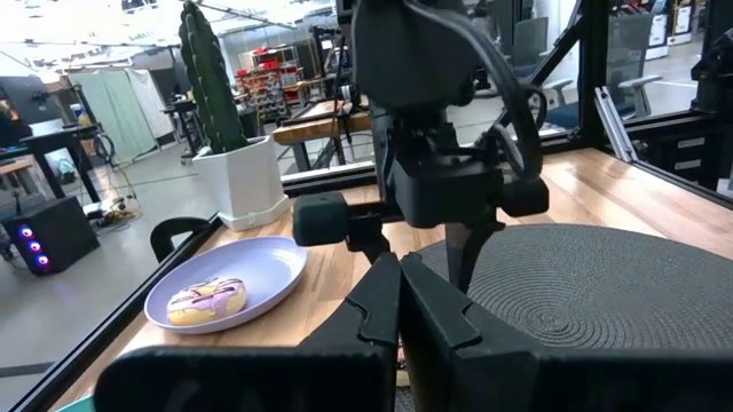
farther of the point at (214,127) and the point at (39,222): The point at (39,222).
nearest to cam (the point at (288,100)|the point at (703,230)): The point at (703,230).
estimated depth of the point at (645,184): 53.5 centimetres.
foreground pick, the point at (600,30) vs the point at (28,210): The point at (600,30).
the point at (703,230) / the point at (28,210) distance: 356.2 centimetres.
